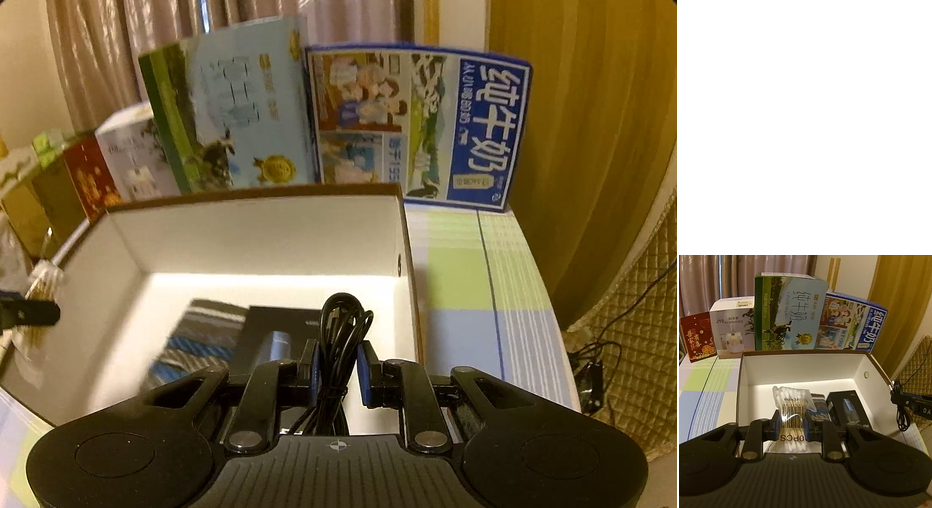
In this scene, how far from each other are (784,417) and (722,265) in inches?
51.60

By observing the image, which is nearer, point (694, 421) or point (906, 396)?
point (906, 396)

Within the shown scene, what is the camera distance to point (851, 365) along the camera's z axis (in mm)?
421

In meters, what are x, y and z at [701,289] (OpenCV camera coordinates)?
(-0.918, -0.831, 0.850)

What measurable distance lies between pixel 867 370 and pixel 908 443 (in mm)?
268

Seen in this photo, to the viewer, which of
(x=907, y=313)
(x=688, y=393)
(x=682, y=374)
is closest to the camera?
(x=688, y=393)

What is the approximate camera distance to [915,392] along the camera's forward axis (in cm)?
71.2

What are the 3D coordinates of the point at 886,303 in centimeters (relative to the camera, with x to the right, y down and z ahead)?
(39.6, -36.2, 53.6)

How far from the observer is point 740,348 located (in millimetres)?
425

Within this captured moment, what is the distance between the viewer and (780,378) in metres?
0.389

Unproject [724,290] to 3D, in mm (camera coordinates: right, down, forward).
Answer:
(-669, -778, 906)

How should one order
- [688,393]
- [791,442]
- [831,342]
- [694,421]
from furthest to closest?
1. [831,342]
2. [688,393]
3. [694,421]
4. [791,442]

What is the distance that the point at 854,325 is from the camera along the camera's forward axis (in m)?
0.494

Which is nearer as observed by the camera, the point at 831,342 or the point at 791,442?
the point at 791,442

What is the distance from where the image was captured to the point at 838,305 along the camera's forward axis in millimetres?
431

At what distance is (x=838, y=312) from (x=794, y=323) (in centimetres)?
16.4

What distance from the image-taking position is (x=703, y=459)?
4.6 cm

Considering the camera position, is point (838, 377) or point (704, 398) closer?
point (704, 398)

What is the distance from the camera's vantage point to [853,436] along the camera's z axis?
7.9 centimetres

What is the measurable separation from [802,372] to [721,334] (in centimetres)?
27.2

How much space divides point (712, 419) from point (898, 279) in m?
0.890

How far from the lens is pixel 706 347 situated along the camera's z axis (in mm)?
393

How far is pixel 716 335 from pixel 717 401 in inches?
7.99
